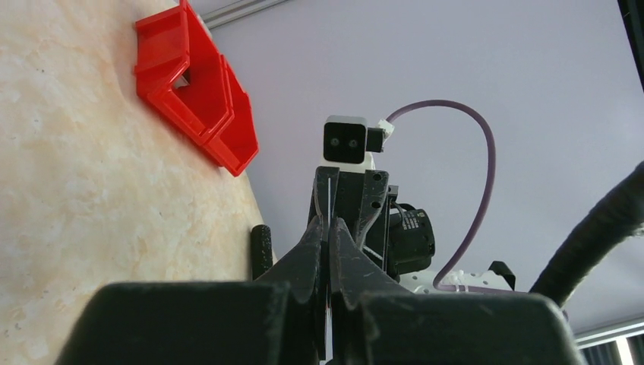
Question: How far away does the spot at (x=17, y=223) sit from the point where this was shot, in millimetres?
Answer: 229

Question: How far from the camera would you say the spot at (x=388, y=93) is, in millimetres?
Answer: 781

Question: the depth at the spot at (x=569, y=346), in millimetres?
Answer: 29

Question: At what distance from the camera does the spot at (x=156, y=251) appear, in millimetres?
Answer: 366

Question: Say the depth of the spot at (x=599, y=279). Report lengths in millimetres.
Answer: 793

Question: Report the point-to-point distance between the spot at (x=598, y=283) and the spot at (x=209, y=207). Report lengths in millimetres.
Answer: 918

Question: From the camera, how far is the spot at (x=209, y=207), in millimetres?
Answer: 524

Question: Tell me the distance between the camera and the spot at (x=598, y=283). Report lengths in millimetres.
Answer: 794

